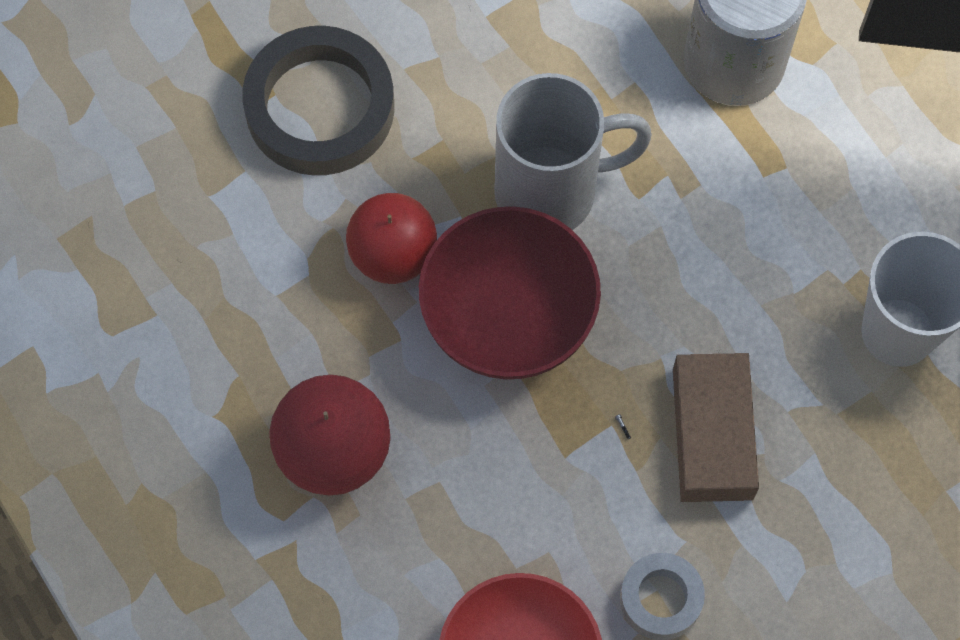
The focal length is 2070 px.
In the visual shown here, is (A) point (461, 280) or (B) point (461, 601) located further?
(A) point (461, 280)

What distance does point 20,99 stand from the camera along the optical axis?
1488 millimetres

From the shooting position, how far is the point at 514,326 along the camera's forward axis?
1.43 m

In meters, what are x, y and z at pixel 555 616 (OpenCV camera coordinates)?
(0.049, 0.193, 1.350)

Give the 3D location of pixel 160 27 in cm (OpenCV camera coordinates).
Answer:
(-23.3, -21.3, 150.8)

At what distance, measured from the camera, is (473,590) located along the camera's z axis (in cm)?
133.6

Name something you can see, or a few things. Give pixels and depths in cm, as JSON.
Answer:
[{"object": "bowl", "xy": [509, 292], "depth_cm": 143.3}]

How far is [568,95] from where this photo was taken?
138.8 centimetres

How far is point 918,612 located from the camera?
1360 mm

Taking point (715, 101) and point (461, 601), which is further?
point (715, 101)

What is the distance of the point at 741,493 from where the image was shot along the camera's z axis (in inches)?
53.86

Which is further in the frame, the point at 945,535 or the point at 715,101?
the point at 715,101

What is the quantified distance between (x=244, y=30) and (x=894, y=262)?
0.50m

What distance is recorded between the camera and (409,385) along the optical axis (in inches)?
55.65

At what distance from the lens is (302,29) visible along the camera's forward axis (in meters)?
1.48

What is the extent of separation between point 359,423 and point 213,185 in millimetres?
237

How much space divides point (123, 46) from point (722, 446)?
523 millimetres

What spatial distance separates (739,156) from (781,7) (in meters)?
0.13
